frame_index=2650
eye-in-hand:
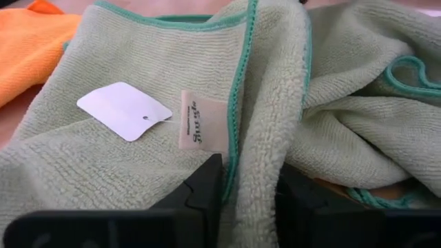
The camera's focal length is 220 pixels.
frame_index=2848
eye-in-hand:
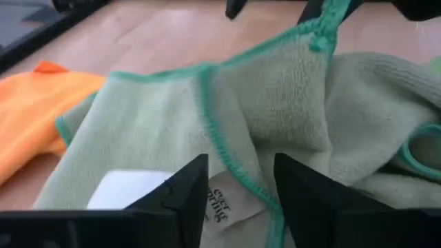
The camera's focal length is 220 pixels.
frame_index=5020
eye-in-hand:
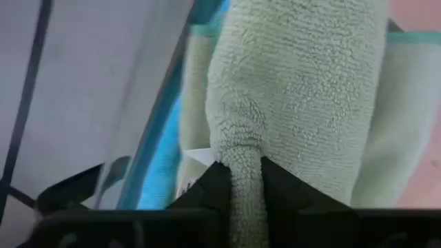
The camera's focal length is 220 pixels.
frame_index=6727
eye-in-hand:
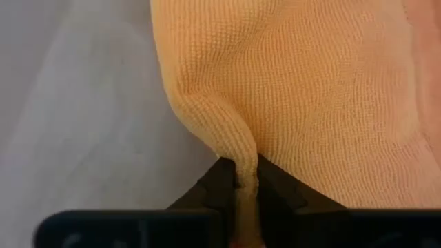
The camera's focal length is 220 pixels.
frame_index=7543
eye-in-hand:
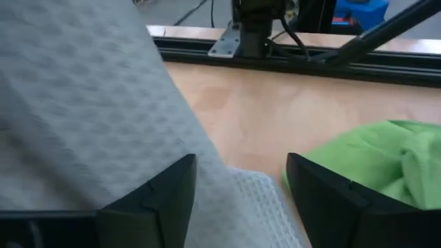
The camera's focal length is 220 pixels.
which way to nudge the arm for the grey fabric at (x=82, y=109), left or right Left
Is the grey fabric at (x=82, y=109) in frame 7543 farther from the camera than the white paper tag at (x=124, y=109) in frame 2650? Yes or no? No
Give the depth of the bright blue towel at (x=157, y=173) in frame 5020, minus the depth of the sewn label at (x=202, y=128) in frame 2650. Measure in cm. 4.6 cm
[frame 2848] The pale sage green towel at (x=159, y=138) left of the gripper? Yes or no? Yes
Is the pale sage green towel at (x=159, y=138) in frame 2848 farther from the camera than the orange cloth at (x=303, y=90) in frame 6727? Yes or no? Yes
